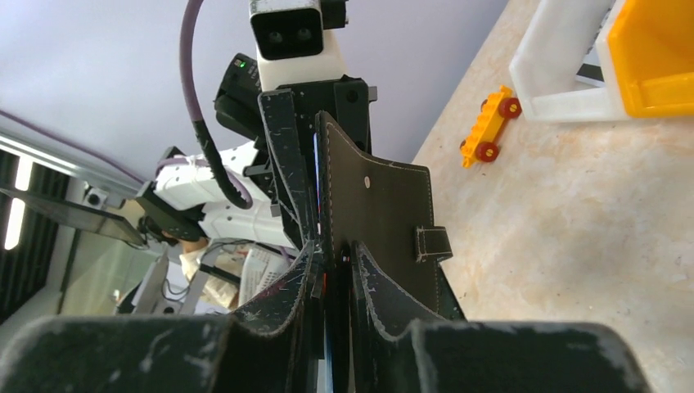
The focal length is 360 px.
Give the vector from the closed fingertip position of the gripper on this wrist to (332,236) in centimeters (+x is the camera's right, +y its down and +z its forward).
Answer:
(-0.1, -0.7, -1.8)

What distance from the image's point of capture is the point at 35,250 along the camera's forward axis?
350.7 cm

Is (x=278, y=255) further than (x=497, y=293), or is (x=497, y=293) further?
(x=278, y=255)

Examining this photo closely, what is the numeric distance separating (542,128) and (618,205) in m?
0.151

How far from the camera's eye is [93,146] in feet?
2.493

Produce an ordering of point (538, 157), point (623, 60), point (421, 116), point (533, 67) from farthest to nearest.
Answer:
1. point (421, 116)
2. point (538, 157)
3. point (533, 67)
4. point (623, 60)

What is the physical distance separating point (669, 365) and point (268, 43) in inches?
12.63

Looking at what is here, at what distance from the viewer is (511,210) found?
406mm

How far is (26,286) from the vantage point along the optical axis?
11.876ft

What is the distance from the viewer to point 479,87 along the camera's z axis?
60.1cm

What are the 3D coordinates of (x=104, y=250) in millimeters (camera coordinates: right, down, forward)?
(-2645, 557, 3813)

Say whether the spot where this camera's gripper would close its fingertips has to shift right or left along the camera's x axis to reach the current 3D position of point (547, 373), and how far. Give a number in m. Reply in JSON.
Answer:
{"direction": "right", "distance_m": 0.022}

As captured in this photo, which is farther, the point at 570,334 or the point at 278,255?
the point at 278,255

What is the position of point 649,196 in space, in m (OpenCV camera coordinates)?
(0.232, -0.002, 0.268)

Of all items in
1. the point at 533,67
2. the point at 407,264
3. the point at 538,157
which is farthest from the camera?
the point at 538,157

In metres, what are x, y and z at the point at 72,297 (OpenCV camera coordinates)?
(-3.089, 1.108, 3.928)

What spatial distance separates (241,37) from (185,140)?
0.824 ft

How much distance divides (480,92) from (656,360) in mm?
459

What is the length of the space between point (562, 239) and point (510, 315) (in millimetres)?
89

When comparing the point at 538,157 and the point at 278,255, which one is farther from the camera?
the point at 278,255

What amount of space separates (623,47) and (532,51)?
0.400ft

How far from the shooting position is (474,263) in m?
0.429

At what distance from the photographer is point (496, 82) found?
55.4 centimetres

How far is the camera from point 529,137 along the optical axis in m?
0.429

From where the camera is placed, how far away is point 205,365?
0.031 meters

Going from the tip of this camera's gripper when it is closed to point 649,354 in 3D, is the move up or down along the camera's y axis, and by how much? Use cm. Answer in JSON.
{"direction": "down", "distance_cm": 8.1}

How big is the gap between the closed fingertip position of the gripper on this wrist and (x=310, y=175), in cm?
8.5
